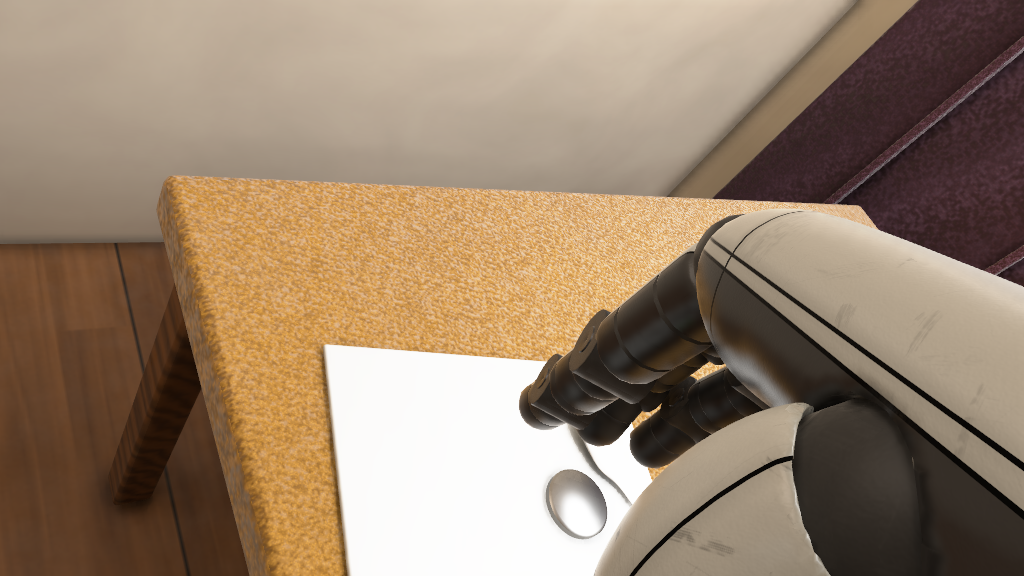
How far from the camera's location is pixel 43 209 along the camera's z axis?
132.4 cm

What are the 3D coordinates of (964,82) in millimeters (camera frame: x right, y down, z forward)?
(1003, -456, 1602)

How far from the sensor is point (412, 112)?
1.512 meters

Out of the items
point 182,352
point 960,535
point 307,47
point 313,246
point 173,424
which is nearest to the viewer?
point 960,535

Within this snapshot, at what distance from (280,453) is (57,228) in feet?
3.461

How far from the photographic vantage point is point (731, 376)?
24.6cm

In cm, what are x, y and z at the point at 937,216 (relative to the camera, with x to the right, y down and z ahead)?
(97.6, -16.4, 165.8)

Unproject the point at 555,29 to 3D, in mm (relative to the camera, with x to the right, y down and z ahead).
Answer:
(89, -529, 1480)

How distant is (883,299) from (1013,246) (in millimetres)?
1768

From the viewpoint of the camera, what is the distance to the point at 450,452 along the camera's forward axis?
684 mm

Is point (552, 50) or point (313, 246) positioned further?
point (552, 50)

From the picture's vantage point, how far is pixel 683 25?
1640 mm

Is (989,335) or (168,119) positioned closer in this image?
(989,335)

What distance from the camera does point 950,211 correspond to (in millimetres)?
1637

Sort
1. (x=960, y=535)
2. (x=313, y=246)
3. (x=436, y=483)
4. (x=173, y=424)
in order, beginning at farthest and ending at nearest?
(x=173, y=424)
(x=313, y=246)
(x=436, y=483)
(x=960, y=535)

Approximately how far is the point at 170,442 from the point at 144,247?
23.24 inches

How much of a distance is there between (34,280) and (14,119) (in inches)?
13.21

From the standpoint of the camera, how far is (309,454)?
0.616 m

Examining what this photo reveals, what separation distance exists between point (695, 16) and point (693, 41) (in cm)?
8.2

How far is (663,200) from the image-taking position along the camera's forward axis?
1.199m

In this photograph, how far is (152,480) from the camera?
45.73 inches

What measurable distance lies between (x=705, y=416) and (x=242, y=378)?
477mm
